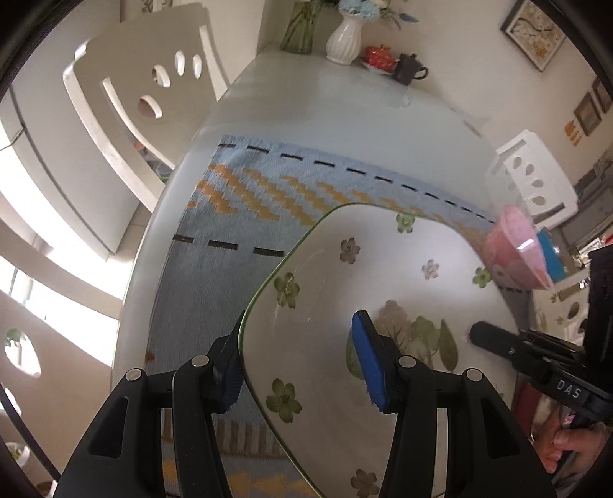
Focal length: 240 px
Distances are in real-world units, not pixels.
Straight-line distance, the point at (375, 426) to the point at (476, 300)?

117 mm

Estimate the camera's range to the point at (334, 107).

334 mm

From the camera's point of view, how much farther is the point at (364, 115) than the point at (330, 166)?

88 mm

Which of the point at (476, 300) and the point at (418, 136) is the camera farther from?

the point at (418, 136)

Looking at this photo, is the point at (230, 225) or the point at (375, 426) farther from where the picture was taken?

the point at (230, 225)

